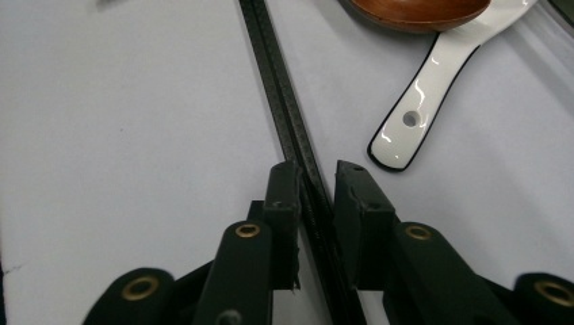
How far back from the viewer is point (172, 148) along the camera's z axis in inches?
4.79

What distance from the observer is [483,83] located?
0.433 feet

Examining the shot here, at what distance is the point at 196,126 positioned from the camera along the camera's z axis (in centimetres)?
12.5

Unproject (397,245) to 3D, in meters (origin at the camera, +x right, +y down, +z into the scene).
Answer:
(0.023, 0.017, 0.062)

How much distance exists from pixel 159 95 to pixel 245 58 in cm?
4.3

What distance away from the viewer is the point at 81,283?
10.3cm

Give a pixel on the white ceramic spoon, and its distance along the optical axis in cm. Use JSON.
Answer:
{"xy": [439, 75], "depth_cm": 12.0}

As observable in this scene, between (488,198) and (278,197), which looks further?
(488,198)

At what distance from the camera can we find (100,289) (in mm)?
102

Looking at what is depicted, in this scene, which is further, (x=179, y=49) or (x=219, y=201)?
(x=179, y=49)

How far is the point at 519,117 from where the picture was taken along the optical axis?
125 mm

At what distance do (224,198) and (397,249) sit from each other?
0.071m

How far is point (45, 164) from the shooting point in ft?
0.393

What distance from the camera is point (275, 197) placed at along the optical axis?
0.072 meters

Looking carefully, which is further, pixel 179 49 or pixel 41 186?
pixel 179 49

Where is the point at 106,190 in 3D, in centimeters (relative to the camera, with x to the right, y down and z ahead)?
(-7.1, 1.1, 11.5)

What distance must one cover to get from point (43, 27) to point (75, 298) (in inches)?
5.23

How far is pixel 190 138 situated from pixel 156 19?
0.072m
